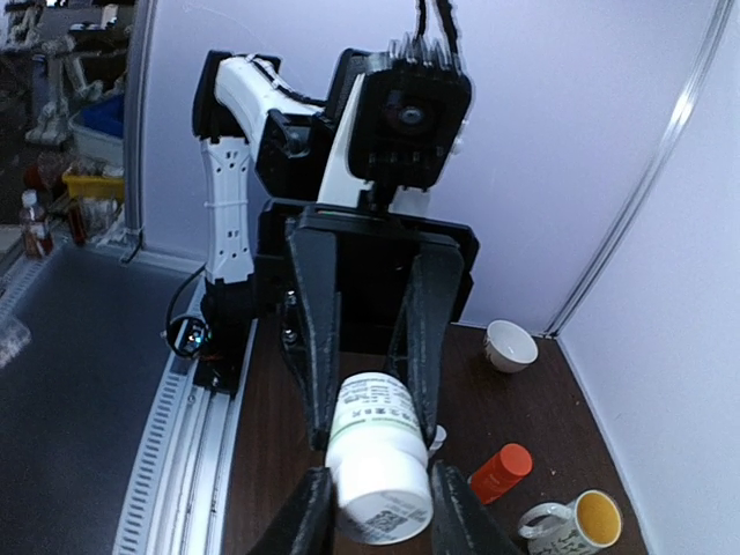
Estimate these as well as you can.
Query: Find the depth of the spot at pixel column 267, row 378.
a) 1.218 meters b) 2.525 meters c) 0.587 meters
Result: c
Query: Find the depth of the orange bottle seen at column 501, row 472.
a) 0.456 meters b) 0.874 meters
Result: a
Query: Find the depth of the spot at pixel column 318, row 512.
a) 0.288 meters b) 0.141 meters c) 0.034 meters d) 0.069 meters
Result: d
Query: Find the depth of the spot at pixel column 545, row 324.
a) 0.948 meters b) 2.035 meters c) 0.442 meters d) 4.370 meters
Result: a
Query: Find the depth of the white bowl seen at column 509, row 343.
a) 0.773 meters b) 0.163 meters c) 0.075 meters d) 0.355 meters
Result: a
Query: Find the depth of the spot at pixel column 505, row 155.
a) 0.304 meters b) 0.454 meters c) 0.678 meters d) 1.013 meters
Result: c
